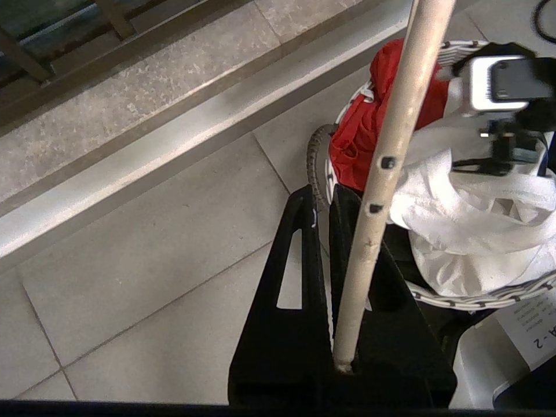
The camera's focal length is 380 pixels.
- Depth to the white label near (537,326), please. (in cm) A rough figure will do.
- Close to 53 cm.
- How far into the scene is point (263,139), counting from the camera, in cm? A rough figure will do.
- The depth is 85 cm.
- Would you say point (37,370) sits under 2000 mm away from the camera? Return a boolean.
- true
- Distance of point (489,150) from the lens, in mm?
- Somewhere near 398 mm.
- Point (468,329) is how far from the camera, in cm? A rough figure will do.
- Approximately 54 cm.
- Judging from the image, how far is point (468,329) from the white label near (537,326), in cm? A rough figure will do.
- Around 10 cm.
